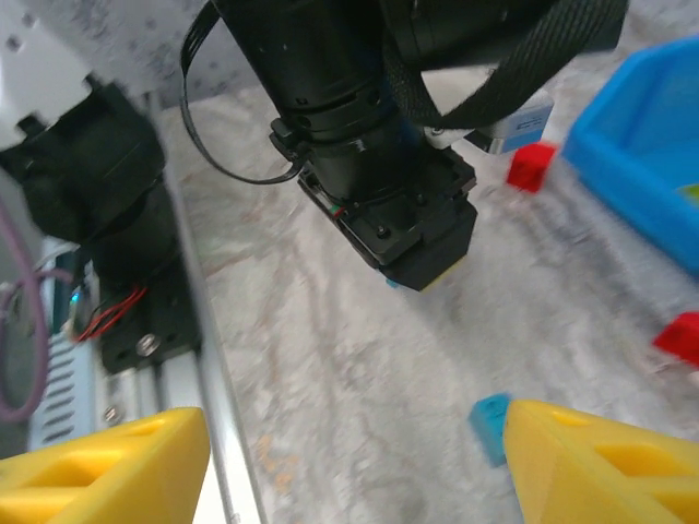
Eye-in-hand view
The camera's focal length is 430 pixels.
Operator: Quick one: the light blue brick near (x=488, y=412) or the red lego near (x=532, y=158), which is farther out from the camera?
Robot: The red lego.
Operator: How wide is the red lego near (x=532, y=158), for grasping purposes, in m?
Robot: 0.03 metres.
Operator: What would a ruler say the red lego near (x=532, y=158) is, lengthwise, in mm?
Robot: 44 millimetres.
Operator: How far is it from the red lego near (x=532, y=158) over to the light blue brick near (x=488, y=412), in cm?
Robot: 24 centimetres.
